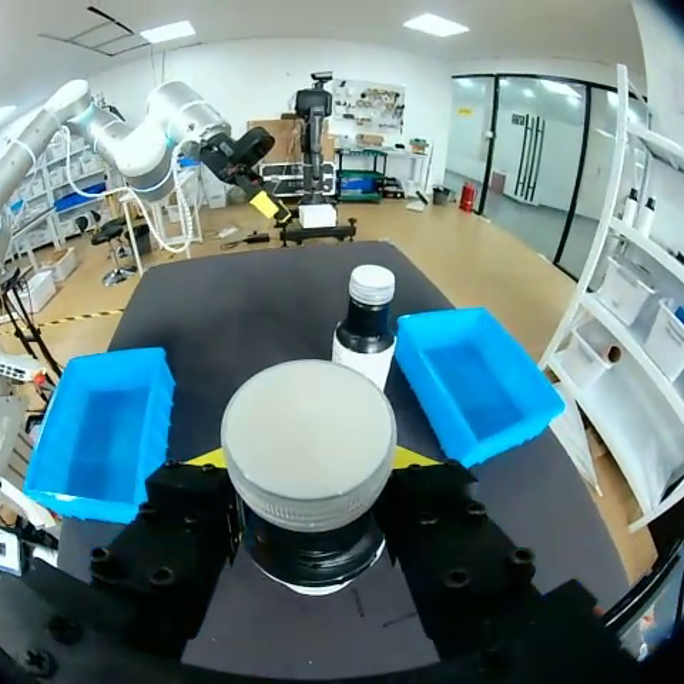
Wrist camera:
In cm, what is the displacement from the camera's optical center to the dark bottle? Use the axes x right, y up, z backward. (3.8, -0.5, -28.2)
